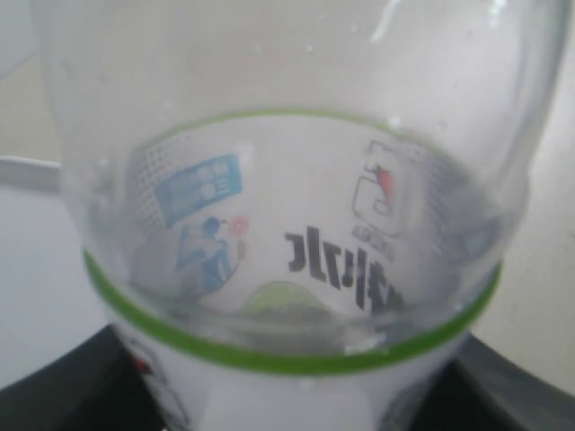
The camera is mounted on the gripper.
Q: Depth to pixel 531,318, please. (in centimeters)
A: 21 cm.
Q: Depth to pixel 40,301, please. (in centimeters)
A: 25 cm.
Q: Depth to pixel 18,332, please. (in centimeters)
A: 24 cm.
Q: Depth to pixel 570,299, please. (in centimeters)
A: 21 cm.
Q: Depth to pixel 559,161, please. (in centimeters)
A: 28 cm.
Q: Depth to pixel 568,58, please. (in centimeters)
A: 35 cm.
